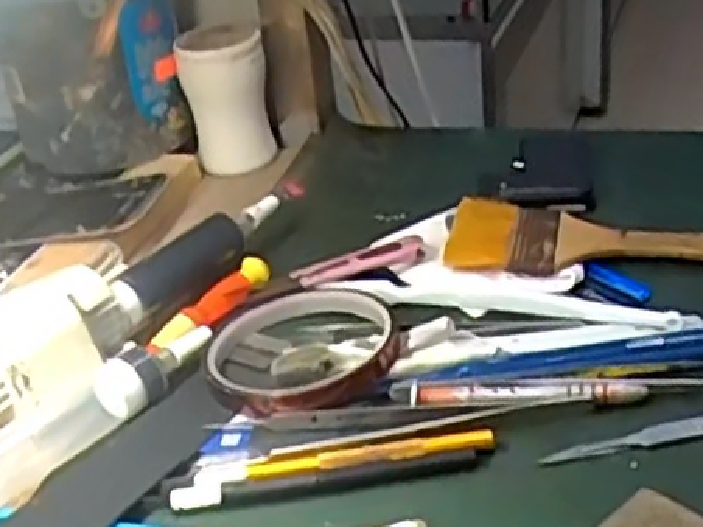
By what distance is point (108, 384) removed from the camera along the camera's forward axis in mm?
423

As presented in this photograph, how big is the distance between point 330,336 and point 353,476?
0.309 ft

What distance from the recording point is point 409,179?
0.573 meters

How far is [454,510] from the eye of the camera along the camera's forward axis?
0.353 m

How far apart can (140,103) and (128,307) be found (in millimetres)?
188

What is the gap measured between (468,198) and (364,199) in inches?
2.55

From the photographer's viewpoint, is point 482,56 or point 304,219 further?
point 482,56

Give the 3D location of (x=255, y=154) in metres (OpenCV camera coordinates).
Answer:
(-0.060, -0.069, 0.625)

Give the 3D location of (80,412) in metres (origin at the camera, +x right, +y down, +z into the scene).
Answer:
(-0.116, 0.064, 0.423)

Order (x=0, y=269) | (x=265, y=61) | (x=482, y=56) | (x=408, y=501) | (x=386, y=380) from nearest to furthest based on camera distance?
1. (x=408, y=501)
2. (x=386, y=380)
3. (x=0, y=269)
4. (x=265, y=61)
5. (x=482, y=56)

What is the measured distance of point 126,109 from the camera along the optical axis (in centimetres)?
59.2

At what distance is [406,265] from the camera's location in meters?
0.491

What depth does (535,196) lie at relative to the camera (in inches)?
20.97

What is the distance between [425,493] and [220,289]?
6.59 inches

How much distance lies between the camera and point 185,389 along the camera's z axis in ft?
1.398

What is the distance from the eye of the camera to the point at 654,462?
1.196 ft

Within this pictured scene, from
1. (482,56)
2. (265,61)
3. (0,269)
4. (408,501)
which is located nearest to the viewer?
(408,501)

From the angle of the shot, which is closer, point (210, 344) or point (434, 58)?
point (210, 344)

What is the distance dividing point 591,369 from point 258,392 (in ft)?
0.448

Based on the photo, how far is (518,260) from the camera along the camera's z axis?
473 millimetres

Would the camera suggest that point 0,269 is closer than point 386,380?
No

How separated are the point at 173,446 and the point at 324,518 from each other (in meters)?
0.076

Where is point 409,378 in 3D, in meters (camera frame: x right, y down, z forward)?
(0.024, 0.048, 0.410)
